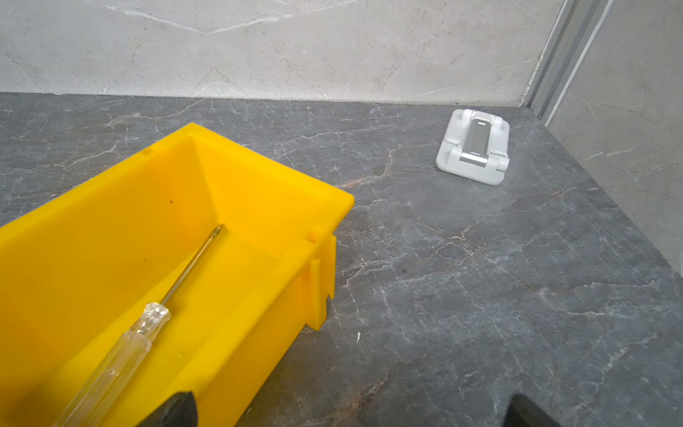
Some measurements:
Tell me the distance from the viewpoint to the point at (406, 426). Round it.
Answer: 0.16 m
How much more distant from the viewpoint is the point at (486, 398) than the point at (151, 420)? Round it.
Answer: 0.09 m
I'm checking: the point at (119, 322) further than 0.5 m from the camera?
Answer: no
